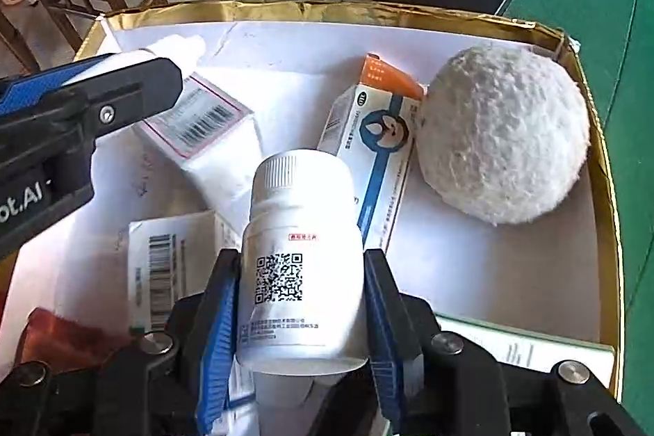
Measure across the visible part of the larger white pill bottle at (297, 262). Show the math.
Physical span: about 3.0 cm
Opposite edges: (241, 262), (363, 262)
Span in pixels = 363 - 241 = 122 px
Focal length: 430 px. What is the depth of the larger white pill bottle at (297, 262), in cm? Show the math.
Depth = focal length * physical span / span in pixels = 430 * 3.0 / 122 = 10.6 cm
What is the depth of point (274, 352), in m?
0.088
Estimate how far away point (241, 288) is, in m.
0.103
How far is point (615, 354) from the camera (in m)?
0.098
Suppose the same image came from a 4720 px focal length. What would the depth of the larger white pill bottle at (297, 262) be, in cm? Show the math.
Depth = focal length * physical span / span in pixels = 4720 * 3.0 / 122 = 116.1 cm
